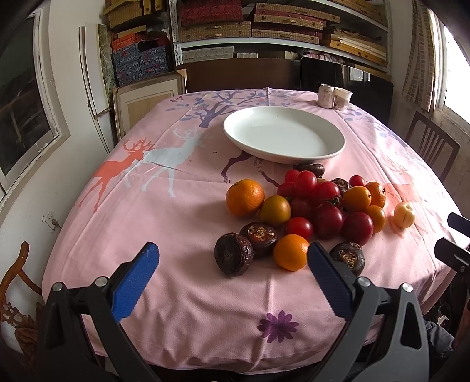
Prompt: In a mirror-image copy of this picture, where would the large orange at 245,197 be relative to the can at 325,100: left or right? Format: JSON
Response: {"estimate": "right"}

Prompt: If the large orange at 245,197 is dragged toward the can at 325,100, which side of the large orange at 245,197 leads, left or right? Format: JSON
Response: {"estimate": "right"}

